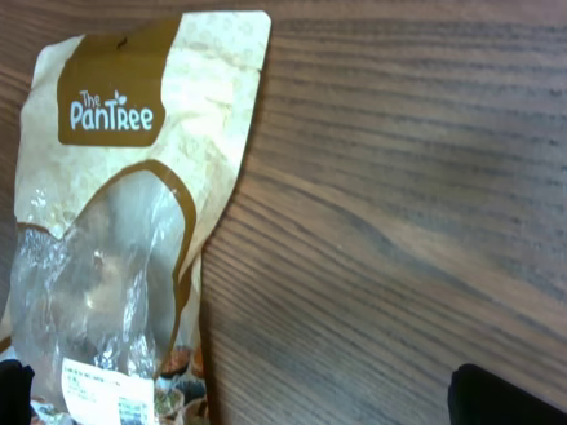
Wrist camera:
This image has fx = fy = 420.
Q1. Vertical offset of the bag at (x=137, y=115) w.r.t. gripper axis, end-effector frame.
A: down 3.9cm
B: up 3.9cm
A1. B: up 3.9cm

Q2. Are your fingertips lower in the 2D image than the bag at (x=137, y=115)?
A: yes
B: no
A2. A: yes

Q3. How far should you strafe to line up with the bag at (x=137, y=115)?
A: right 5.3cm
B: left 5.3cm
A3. B: left 5.3cm

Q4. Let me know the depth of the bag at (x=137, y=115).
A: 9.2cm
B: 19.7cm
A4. B: 19.7cm

